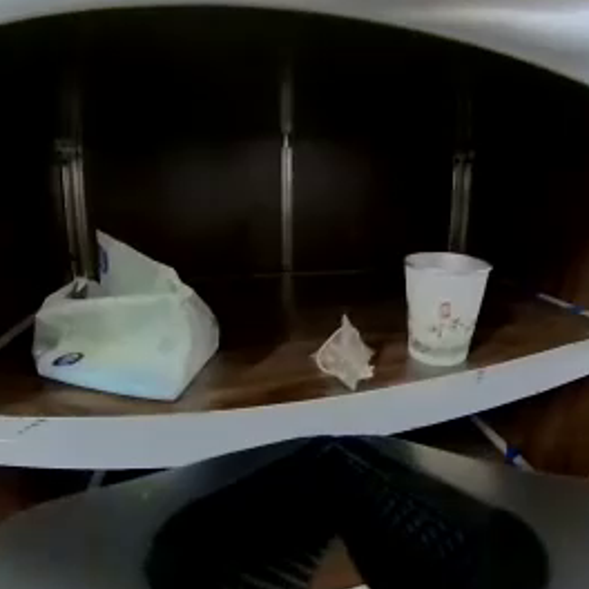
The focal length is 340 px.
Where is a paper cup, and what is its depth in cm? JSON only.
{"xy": [449, 309], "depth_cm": 25.2}
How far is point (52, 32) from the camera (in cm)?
12.8
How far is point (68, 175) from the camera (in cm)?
41.8
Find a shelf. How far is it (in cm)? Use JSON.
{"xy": [300, 420], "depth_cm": 20.7}
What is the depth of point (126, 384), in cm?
20.4
